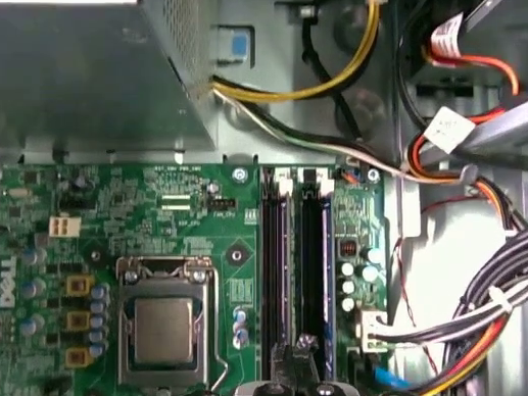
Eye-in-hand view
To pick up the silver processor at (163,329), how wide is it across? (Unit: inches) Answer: 1.2in
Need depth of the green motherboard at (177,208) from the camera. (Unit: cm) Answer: 21.8cm
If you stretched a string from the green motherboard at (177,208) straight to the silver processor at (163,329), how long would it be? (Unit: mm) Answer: 63mm
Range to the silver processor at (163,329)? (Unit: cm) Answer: 20.7cm
